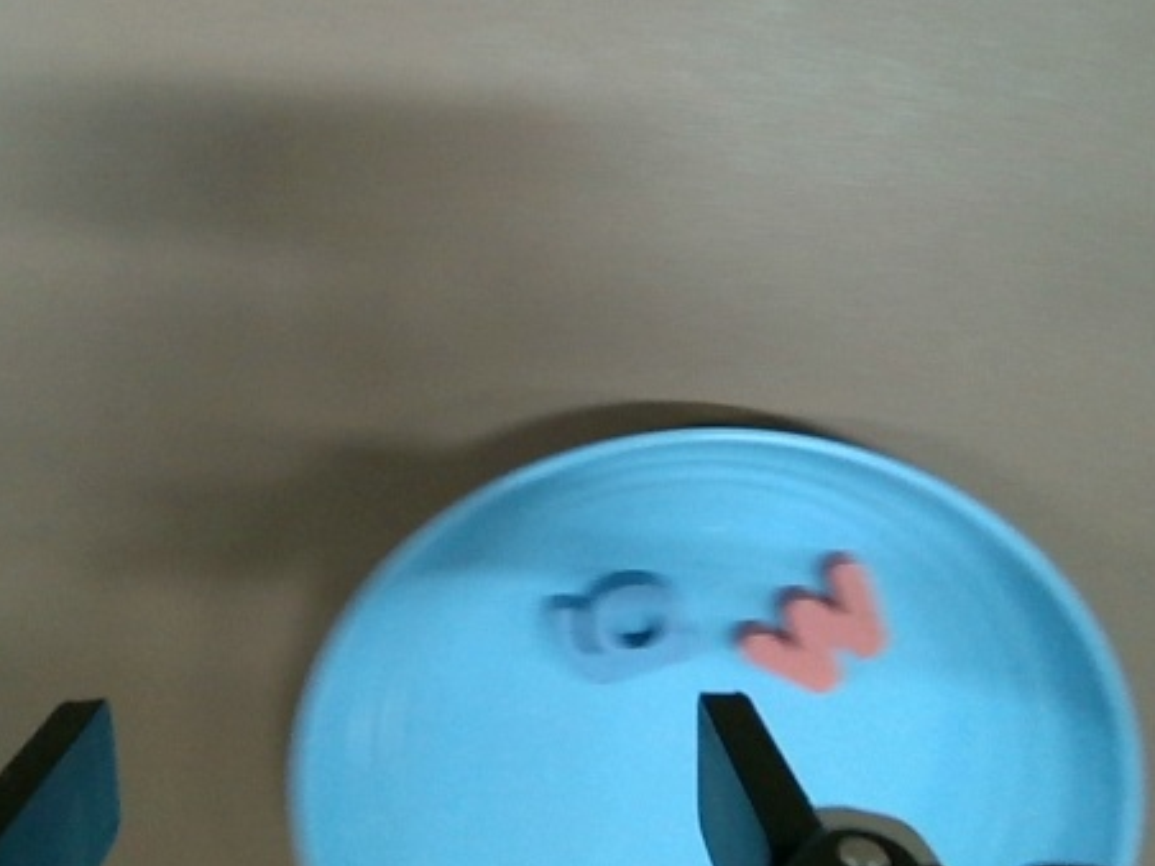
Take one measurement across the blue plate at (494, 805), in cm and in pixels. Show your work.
Actual span ≈ 18.6 cm
Opposite edges: (293, 757), (1094, 621)
Apparent span = √((1094 - 293)² + (757 - 621)²) = 812 px
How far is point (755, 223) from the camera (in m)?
0.226
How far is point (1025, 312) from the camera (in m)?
0.226
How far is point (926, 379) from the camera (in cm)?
23.1
